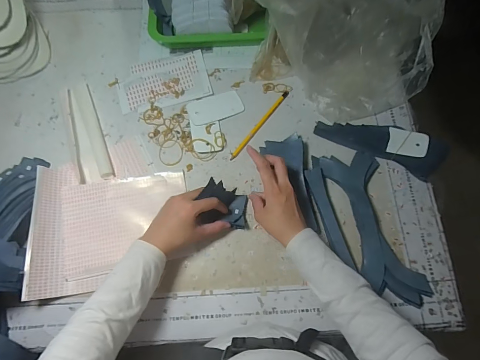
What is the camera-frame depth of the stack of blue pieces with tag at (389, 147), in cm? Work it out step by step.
Edges: (318, 121), (434, 171)
Actual size across the line of sight ≈ 22.8 cm
Size in pixels = √((434 - 318)² + (171 - 121)²) = 126 px
Focal length ≈ 300 px
Depth = focal length × actual size / size in pixels = 300 × 22.8 / 126 = 54.3 cm
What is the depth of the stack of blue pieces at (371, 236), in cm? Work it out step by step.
Edges: (355, 154), (420, 307)
Actual size across the line of sight ≈ 27.5 cm
Size in pixels = √((420 - 355)² + (307 - 154)²) = 166 px
Depth = focal length × actual size / size in pixels = 300 × 27.5 / 166 = 49.7 cm
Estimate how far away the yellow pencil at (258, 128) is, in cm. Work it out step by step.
Edges: (287, 91), (230, 160)
Actual size across the line of sight ≈ 16.7 cm
Size in pixels = √((287 - 230)² + (160 - 91)²) = 89 px
Depth = focal length × actual size / size in pixels = 300 × 16.7 / 89 = 56.3 cm
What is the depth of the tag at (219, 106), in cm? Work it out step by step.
Edges: (188, 115), (241, 100)
Actual size across the line of sight ≈ 10.5 cm
Size in pixels = √((241 - 188)² + (115 - 100)²) = 55 px
Depth = focal length × actual size / size in pixels = 300 × 10.5 / 55 = 57.3 cm
